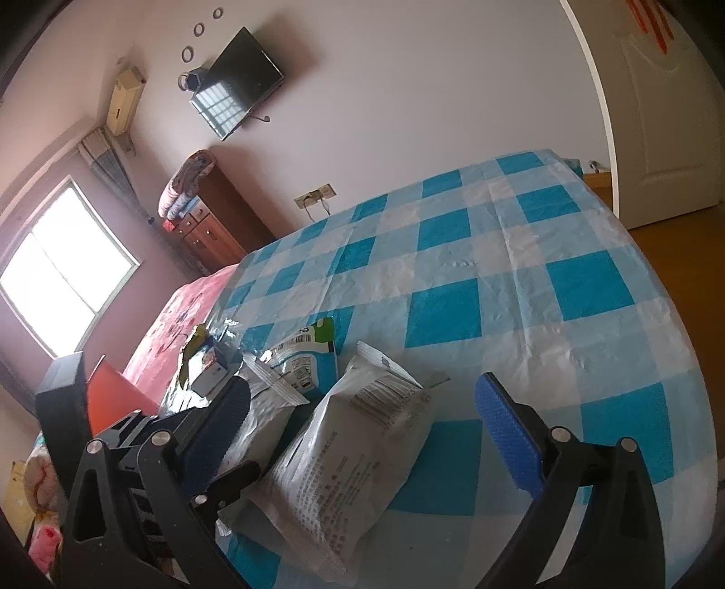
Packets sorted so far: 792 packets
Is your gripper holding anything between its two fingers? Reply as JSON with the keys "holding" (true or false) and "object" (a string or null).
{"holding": false, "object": null}
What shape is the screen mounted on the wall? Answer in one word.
Rectangular
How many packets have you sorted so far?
I have sorted 792 packets so far.
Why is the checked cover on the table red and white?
It's blue and white, not red.
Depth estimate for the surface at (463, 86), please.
902 millimetres.
